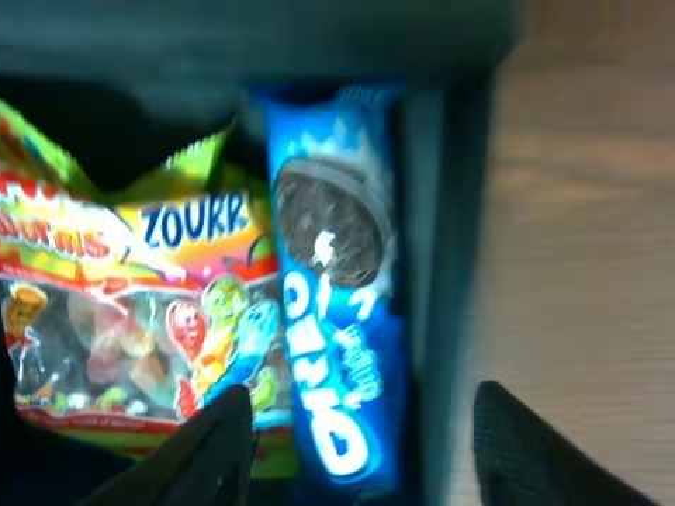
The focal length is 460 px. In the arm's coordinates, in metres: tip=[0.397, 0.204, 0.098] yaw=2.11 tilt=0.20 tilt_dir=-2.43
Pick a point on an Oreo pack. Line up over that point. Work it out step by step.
Oreo pack: at (331, 304)
Spot straight below the gripper: (364, 307)
Offset right in the picture ~ -0.011 m
Offset up in the picture ~ 0.001 m
Picture right, in the arm's axes = (cos(yaw), sin(yaw)) = (cos(2.11), sin(2.11)) = (-0.513, 0.858)
Picture up, in the arm's axes = (-sin(yaw), cos(yaw)) = (-0.858, -0.513)
Move = offset right * picture right + offset up * picture up = -0.011 * (-0.513, 0.858) + 0.001 * (-0.858, -0.513) = (0.005, -0.010) m
Target = tip + move = (0.397, 0.204) + (0.005, -0.010) = (0.402, 0.194) m
Distance to move = sqrt(0.005**2 + (-0.010)**2) = 0.011 m
Already lined up (within 0.02 m)? 0.011 < 0.02, so yes
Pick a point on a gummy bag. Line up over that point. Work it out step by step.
Gummy bag: at (123, 304)
Spot straight below the gripper: (364, 307)
Offset right in the picture ~ -0.087 m
Offset up in the picture ~ -0.001 m
Picture right, in the arm's axes = (cos(yaw), sin(yaw)) = (cos(2.11), sin(2.11)) = (-0.513, 0.858)
Picture up, in the arm's axes = (-sin(yaw), cos(yaw)) = (-0.858, -0.513)
Move = offset right * picture right + offset up * picture up = -0.087 * (-0.513, 0.858) + (-0.001) * (-0.858, -0.513) = (0.045, -0.074) m
Target = tip + move = (0.397, 0.204) + (0.045, -0.074) = (0.442, 0.130) m
Distance to move = sqrt(0.045**2 + (-0.074)**2) = 0.087 m
Already lined up (within 0.02 m)? 0.087 >= 0.02, so no
